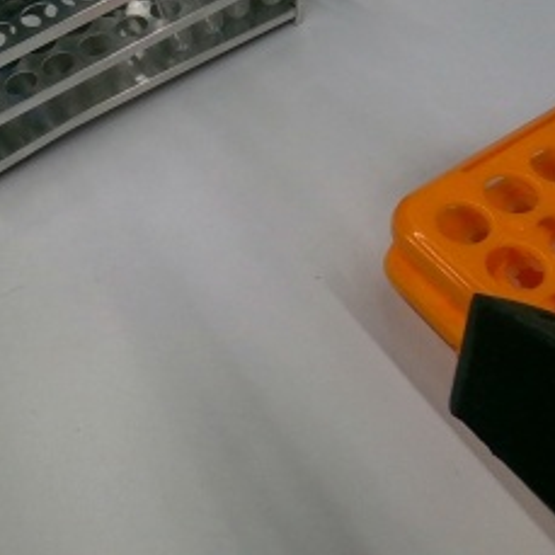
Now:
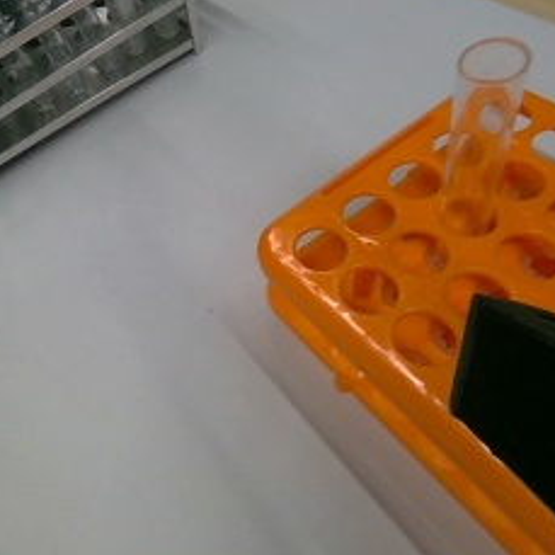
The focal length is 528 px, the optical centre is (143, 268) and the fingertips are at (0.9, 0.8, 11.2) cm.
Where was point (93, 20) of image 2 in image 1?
out of view
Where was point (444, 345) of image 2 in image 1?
out of view
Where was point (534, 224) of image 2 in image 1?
out of view
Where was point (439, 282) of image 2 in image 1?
out of view
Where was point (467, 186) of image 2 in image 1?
out of view
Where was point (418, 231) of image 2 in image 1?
out of view
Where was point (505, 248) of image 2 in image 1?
out of view
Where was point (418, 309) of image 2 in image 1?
out of view
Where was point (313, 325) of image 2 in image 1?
[443, 299]
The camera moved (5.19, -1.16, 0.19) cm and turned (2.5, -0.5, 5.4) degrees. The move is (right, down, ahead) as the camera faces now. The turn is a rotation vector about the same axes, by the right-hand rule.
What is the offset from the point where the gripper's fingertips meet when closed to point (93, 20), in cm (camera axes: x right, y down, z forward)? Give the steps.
Same point in image 1: out of view, so can't triangulate
Estimated depth ≈ 29.4 cm
Right of the camera = (x − centre x) × depth ÷ focal length = (93 − 143) × 29.4 ÷ 528 = -2.8 cm
Down from the camera = (y − centre y) × depth ÷ focal length = (20 − 268) × 29.4 ÷ 528 = -13.8 cm
Offset = (right, down, depth) − fingertips = (-2.8, -13.8, 29.4) − (0.9, 0.8, 11.2) = (-3.7, -14.6, 18.2) cm
If I closed now, would that point be between the fingertips? no
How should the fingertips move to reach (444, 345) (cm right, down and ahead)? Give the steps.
Same point in image 1: out of view, so can't triangulate
Estimated depth ≈ 16.2 cm
Right of the camera = (x − centre x) × depth ÷ focal length = (444 − 143) × 16.2 ÷ 528 = 9.2 cm
Down from the camera = (y − centre y) × depth ÷ focal length = (345 − 268) × 16.2 ÷ 528 = 2.4 cm
Offset = (right, down, depth) − fingertips = (9.2, 2.4, 16.2) − (0.9, 0.8, 11.2) = (8.3, 1.6, 5.0) cm
If I closed now, would that point be between the fingertips? no
